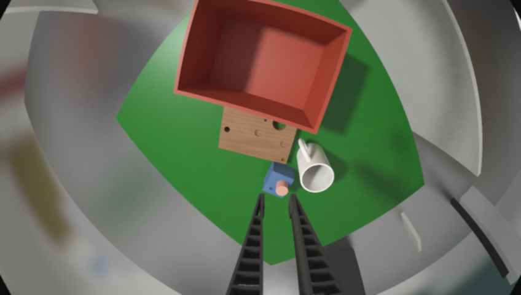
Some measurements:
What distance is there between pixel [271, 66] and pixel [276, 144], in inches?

7

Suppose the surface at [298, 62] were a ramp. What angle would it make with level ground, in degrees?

0

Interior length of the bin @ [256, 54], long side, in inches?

9

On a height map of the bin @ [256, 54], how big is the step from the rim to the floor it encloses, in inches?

5

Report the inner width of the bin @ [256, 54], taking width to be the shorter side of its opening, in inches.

6

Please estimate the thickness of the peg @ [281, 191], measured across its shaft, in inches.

1

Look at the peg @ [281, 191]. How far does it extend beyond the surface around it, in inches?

1

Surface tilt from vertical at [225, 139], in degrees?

90

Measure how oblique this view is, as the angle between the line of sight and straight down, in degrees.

24

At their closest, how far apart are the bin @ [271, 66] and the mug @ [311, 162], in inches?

2

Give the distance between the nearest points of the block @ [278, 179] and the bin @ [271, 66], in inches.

5

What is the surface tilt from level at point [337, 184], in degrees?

0

